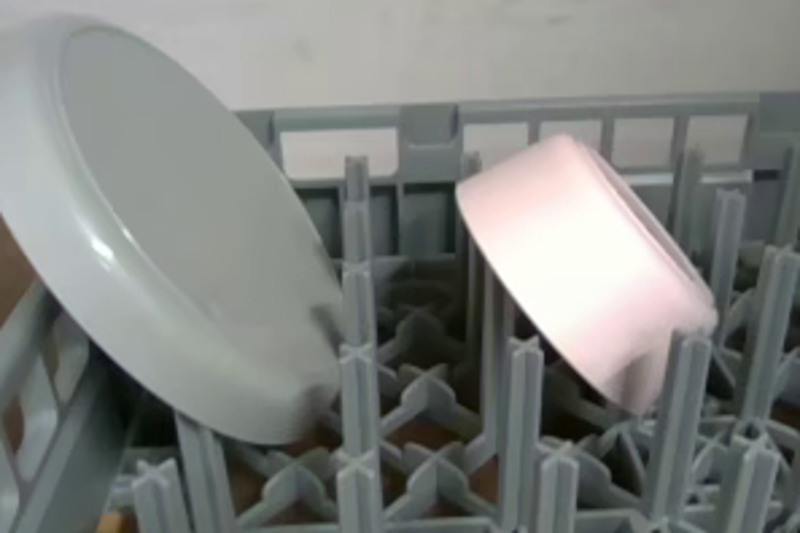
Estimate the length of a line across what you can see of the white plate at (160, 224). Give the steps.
Real span: about 16.3 cm
Edge pixels: (2, 33), (317, 412)
Span in the image = sqrt((317 - 2)^2 + (412 - 33)^2) = 493 px
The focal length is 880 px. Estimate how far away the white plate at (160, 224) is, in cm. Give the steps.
Distance from the camera = focal length * real span / span in the image = 880 * 16.3 / 493 = 29.1 cm
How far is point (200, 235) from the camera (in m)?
0.302
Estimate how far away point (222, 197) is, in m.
0.332
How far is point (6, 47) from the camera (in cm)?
27.4
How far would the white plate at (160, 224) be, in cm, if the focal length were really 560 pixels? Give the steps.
Distance from the camera = focal length * real span / span in the image = 560 * 16.3 / 493 = 18.5 cm
